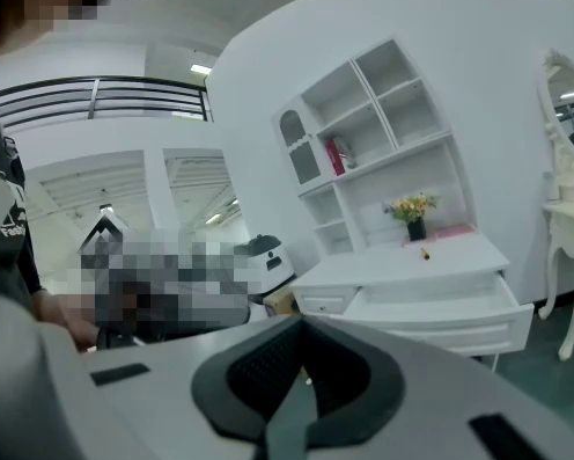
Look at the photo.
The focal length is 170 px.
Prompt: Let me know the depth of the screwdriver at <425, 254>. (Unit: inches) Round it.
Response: 25 in

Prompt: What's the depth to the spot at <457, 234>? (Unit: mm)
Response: 660 mm

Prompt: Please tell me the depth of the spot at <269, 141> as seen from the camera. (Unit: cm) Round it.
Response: 163 cm

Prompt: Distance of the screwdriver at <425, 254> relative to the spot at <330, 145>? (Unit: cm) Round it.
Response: 87 cm

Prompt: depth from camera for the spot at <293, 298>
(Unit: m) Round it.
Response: 1.10 m

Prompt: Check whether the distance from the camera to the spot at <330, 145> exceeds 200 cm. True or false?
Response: false

